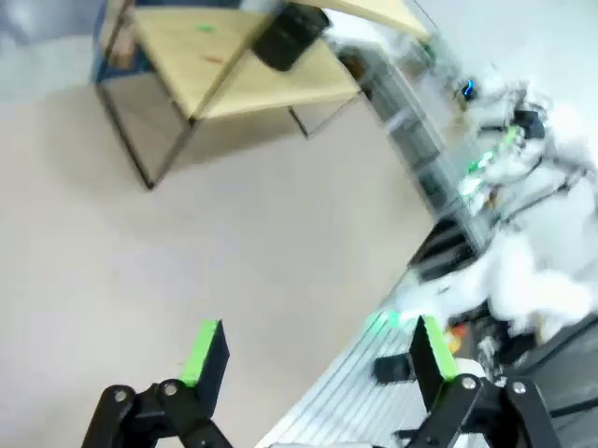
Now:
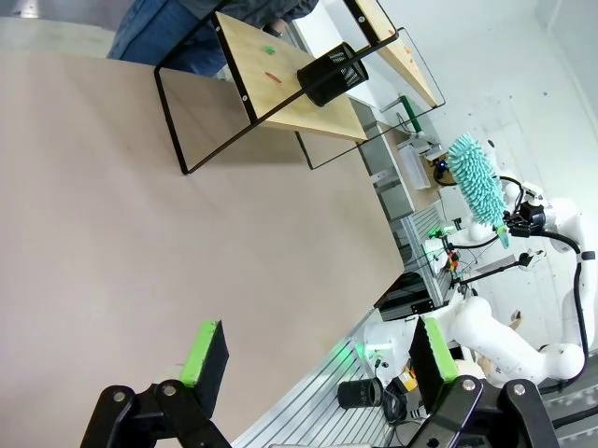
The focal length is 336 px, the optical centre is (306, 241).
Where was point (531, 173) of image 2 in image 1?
[557, 95]
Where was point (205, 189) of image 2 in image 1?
[174, 197]
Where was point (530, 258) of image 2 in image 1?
[569, 187]
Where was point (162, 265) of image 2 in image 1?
[135, 297]
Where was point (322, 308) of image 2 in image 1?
[335, 294]
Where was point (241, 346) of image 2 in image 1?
[238, 361]
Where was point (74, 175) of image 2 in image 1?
[28, 228]
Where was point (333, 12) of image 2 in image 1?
out of view
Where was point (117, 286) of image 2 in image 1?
[91, 331]
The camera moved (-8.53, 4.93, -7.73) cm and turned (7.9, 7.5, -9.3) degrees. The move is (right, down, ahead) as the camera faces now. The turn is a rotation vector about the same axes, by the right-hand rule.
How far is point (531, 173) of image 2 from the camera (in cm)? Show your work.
Same point in image 1: (557, 95)
Lens distortion: too large to triangulate
Depth ≈ 312.3 cm
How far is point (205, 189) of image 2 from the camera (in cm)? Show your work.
Same point in image 1: (174, 197)
Lens distortion: too large to triangulate
Depth ≈ 53.4 cm
